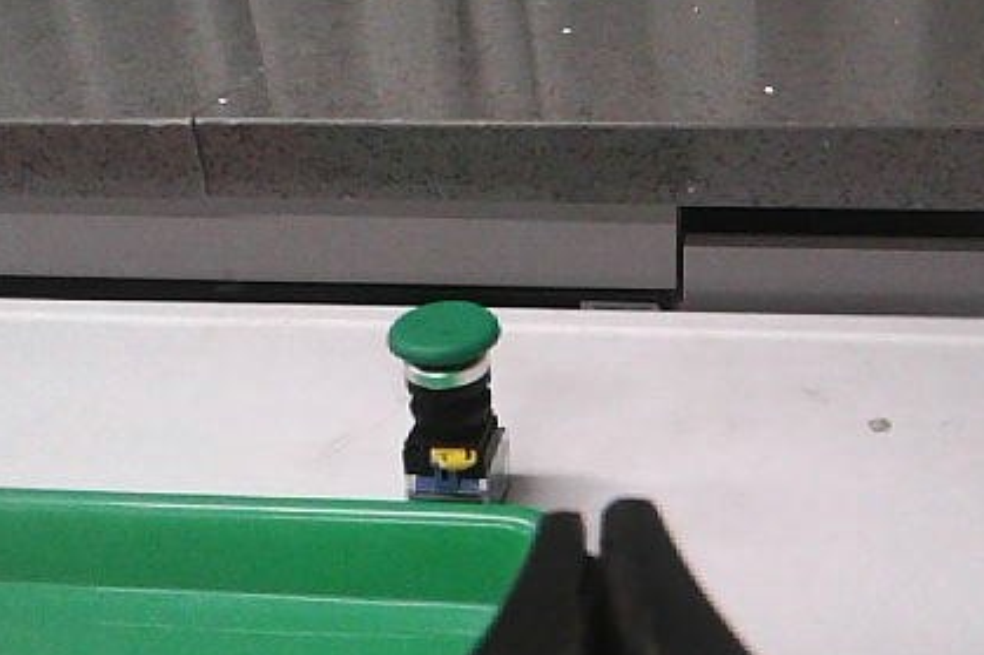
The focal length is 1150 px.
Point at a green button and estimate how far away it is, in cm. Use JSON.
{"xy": [445, 334], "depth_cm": 38.5}
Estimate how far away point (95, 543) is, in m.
0.392
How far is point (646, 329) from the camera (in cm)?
54.2
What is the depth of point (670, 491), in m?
0.432
